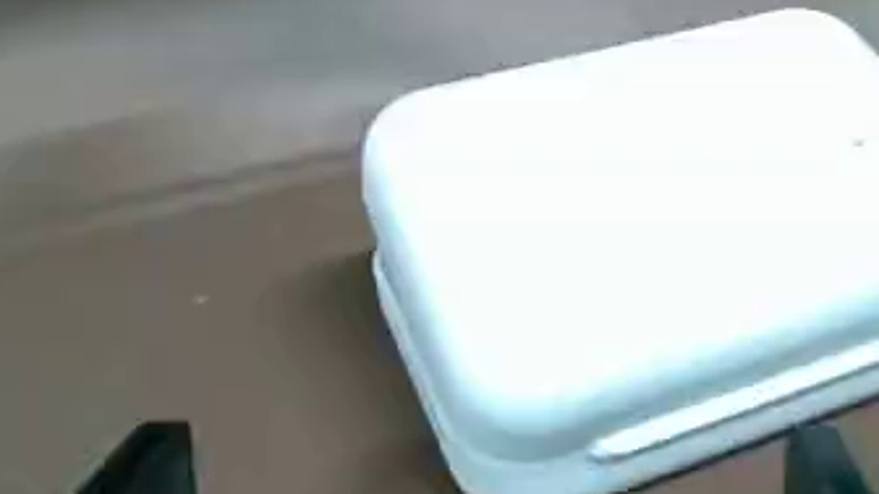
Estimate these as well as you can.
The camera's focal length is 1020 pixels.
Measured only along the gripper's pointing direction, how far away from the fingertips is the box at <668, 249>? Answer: Roughly 0.015 m.
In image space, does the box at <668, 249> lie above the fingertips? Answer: Yes.
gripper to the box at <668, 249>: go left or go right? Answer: Right.
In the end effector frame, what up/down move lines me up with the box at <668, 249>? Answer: Up by 0.026 m.
